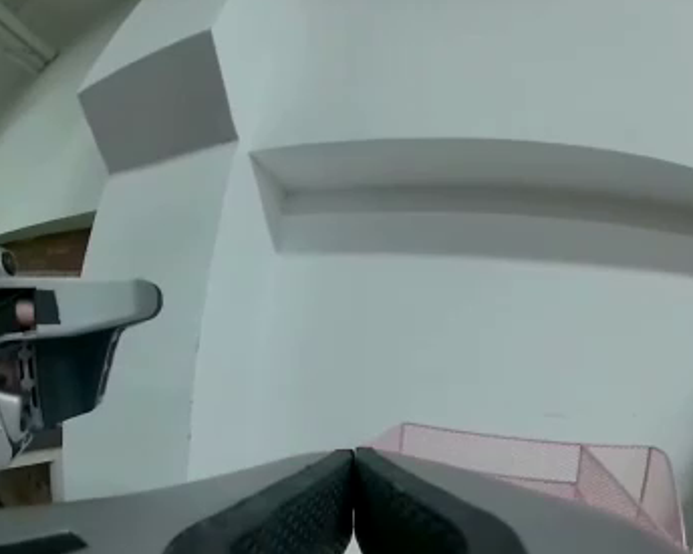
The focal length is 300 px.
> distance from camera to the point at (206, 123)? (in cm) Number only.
52.0
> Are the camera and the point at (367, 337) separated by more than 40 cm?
yes
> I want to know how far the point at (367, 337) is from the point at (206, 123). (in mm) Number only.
511
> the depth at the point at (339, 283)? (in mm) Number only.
617
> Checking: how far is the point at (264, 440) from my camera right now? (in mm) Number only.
564
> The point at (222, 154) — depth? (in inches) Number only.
20.9
